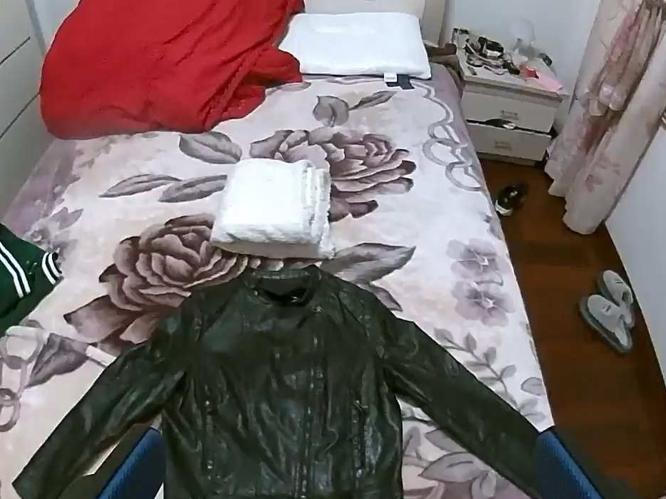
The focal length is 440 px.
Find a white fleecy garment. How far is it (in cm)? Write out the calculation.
Location: (275, 205)
Endpoints: (220, 207), (328, 209)
Size in pixels = √((328 − 220)² + (209 − 207)²) = 108 px
Actual size ≈ 22.9 cm
Distance from the camera = focal length × actual size / size in pixels = 440 × 22.9 / 108 = 93.3 cm
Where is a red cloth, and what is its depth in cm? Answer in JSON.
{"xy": [173, 47], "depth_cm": 109.8}
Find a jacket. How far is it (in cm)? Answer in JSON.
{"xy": [275, 379], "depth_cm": 73.3}
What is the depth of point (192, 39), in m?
1.116
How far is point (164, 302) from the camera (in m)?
0.831
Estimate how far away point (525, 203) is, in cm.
174.9
